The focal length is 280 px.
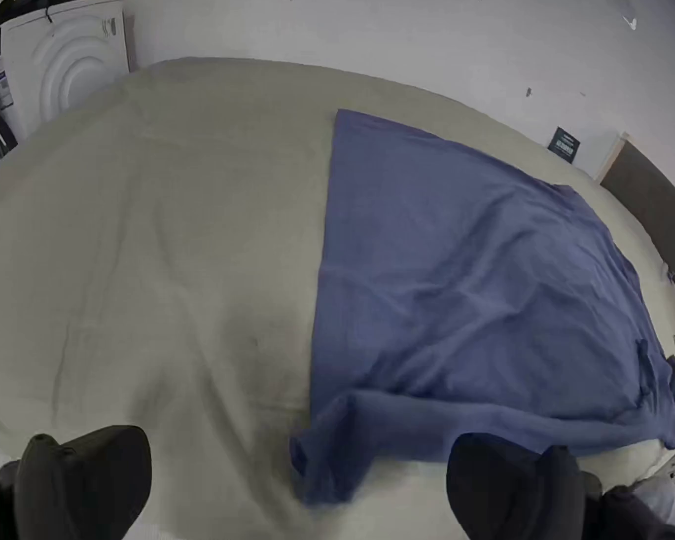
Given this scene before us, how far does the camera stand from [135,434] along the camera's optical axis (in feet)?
0.201

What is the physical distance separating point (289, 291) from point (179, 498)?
5.61 inches

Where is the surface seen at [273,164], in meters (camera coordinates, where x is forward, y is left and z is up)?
(0.277, 0.064, 0.111)

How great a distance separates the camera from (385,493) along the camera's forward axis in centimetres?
12.2

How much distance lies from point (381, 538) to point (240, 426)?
0.104 m

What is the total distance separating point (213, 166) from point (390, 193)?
18.4 cm

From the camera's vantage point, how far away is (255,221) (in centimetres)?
21.8

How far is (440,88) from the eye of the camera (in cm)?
91.5

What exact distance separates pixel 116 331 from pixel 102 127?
407 millimetres

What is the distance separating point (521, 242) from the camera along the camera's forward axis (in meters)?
0.297

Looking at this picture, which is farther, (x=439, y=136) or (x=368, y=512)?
(x=439, y=136)

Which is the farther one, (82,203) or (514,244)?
(514,244)

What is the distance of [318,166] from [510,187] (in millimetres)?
328

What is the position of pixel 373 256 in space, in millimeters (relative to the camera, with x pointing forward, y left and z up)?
(221, -29, 11)

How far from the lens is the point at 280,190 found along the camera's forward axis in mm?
250

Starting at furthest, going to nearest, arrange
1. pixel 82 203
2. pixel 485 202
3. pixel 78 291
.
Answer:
pixel 485 202, pixel 82 203, pixel 78 291

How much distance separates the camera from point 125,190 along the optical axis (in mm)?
219

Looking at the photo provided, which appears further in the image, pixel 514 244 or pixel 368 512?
pixel 514 244

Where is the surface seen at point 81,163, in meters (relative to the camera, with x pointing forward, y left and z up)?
(0.243, 0.321, 0.154)

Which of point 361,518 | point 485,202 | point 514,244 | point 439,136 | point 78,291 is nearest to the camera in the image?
point 361,518

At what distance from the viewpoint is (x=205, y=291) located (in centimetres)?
17.0

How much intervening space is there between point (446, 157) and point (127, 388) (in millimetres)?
471

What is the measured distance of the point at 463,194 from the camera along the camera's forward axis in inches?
12.93
